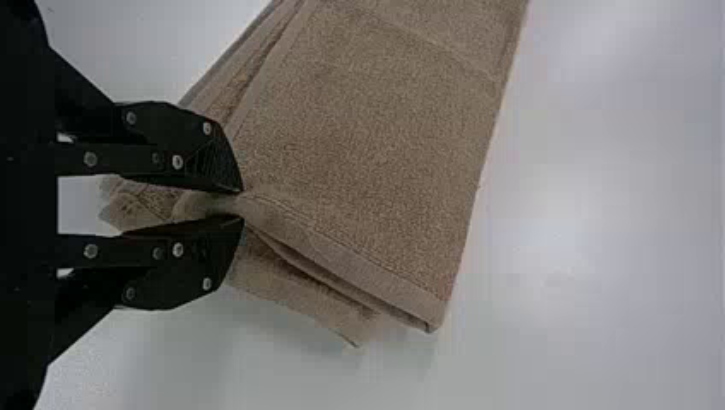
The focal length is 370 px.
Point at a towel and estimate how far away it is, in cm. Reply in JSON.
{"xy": [351, 93], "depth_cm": 24.3}
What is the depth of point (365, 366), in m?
0.210
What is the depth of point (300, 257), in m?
0.207
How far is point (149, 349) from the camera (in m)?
0.181
